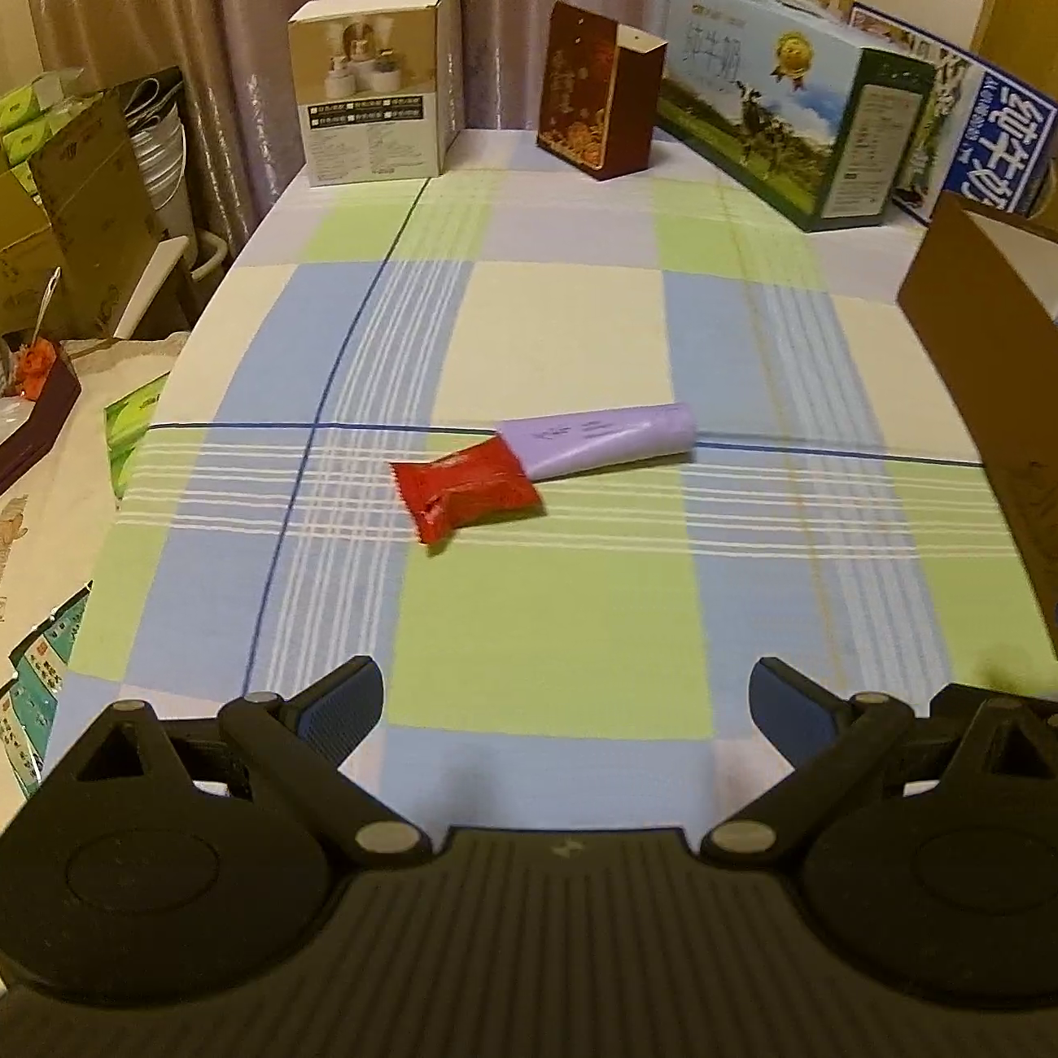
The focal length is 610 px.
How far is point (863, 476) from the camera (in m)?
0.351
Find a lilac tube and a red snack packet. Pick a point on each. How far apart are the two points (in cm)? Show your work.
Lilac tube: at (553, 446), depth ≈ 33.2 cm
Red snack packet: at (462, 487), depth ≈ 29.6 cm
Gap across the image ≈ 5.0 cm
Depth gap = 33.2 - 29.6 = 3.6 cm
Straight-line distance = sqrt(gap across the image^2 + depth gap^2) = sqrt(5.0^2 + 3.6^2) = 6.2 cm
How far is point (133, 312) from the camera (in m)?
0.878
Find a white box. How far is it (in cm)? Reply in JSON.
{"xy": [377, 67], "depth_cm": 39.8}
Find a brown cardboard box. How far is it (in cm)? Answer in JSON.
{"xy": [92, 222], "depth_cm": 71.5}
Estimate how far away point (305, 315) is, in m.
0.393
